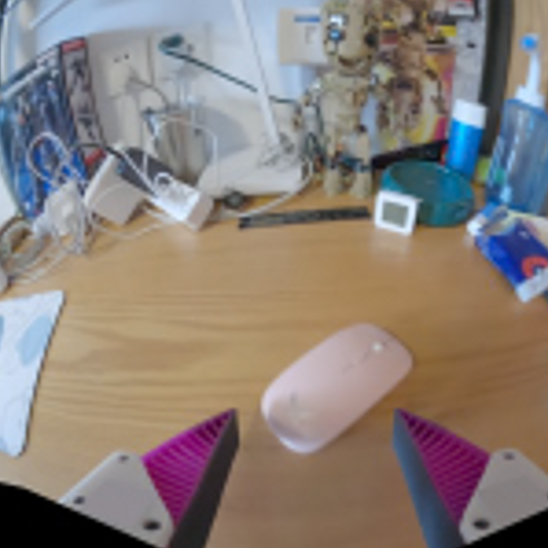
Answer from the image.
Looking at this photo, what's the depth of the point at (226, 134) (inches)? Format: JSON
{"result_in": 19.4}
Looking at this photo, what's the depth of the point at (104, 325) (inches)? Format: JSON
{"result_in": 11.6}
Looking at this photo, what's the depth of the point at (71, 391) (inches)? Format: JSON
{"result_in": 9.4}
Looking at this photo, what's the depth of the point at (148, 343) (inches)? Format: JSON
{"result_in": 10.7}
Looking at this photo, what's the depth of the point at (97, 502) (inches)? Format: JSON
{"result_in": 2.6}
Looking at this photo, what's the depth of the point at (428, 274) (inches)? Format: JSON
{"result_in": 11.6}
